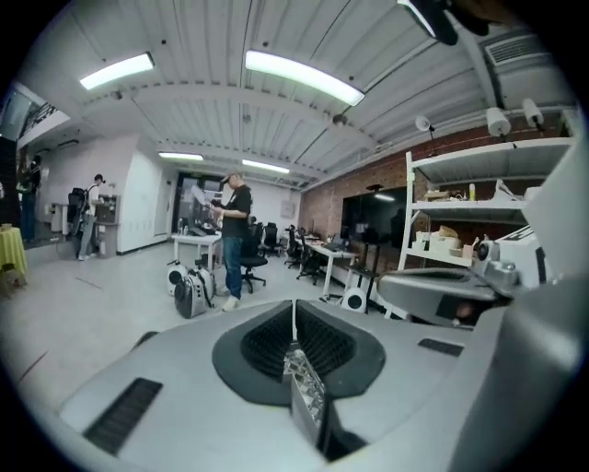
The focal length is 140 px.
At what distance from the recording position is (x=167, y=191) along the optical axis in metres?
3.577

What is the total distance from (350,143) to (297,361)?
3.214m

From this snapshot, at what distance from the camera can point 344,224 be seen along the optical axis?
2.214 meters

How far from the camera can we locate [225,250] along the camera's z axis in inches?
59.26

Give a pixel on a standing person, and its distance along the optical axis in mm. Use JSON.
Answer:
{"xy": [235, 231], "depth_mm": 1489}

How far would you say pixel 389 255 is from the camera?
1.810 m

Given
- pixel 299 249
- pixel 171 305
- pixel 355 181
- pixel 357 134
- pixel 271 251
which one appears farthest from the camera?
pixel 271 251

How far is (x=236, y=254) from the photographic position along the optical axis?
5.036 feet

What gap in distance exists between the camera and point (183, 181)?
4107 mm

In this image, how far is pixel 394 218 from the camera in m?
1.406

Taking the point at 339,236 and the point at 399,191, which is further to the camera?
the point at 339,236

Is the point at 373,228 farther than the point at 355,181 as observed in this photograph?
No

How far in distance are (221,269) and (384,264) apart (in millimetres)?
2955

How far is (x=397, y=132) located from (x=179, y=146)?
4.799 meters

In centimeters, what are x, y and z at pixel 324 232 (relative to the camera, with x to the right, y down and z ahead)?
(84.7, -2.5, 355.0)

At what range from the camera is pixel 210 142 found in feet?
8.922

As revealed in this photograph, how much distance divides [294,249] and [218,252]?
1.827m

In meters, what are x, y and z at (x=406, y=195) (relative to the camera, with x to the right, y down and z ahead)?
(1.283, -0.425, 1.268)
